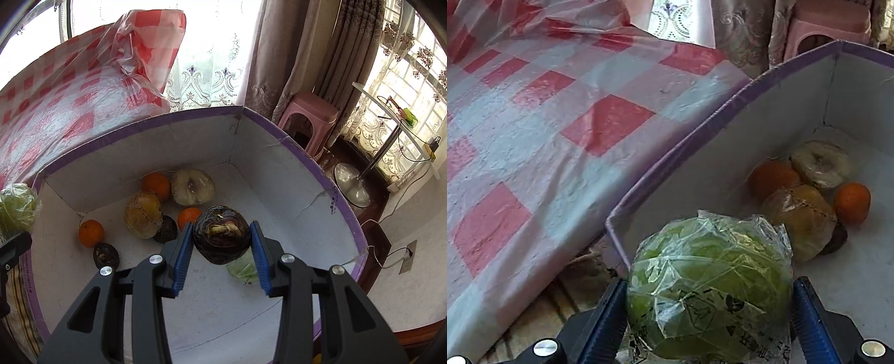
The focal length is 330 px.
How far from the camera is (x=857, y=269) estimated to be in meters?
0.24

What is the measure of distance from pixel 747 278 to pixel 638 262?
0.123 ft

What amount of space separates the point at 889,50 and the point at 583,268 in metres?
1.82

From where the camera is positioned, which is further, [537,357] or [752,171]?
[752,171]

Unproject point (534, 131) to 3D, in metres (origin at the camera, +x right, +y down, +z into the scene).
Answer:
(-0.114, -0.043, 0.255)

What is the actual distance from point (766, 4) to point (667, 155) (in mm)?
1030

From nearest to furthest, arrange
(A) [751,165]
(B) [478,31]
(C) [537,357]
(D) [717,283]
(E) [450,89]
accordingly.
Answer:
(C) [537,357] < (D) [717,283] < (A) [751,165] < (E) [450,89] < (B) [478,31]

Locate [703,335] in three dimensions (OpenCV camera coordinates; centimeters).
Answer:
(0.8, 4.3, 8.4)

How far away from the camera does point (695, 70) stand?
27.3 centimetres

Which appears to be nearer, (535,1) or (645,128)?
(645,128)

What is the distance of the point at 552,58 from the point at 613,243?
0.28 meters

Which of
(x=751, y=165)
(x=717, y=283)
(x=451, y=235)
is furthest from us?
(x=751, y=165)

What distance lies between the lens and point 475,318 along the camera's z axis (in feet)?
0.49

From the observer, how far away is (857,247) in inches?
10.07

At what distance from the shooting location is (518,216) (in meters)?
0.20

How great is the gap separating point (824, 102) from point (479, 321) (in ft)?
1.26

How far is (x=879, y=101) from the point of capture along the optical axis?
11.75 inches

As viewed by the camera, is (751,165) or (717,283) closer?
(717,283)

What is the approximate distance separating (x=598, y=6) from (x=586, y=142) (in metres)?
0.20

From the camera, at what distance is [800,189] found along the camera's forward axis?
9.85 inches

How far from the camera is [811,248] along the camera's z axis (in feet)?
0.77

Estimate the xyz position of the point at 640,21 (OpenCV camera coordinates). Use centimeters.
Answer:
(-4.6, -21.9, 41.1)

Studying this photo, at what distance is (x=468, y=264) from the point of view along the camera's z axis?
0.586ft
